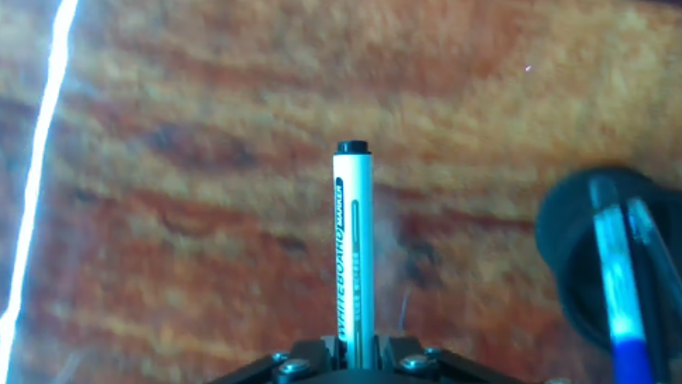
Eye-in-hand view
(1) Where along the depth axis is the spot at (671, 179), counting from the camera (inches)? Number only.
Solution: 15.3
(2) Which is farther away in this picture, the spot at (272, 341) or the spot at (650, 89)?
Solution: spot at (272, 341)
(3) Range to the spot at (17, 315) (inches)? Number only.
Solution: 19.0
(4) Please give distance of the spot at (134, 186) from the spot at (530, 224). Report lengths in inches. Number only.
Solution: 10.6
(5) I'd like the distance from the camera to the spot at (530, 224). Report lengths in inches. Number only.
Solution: 16.1
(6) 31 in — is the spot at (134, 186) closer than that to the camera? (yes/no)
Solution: yes
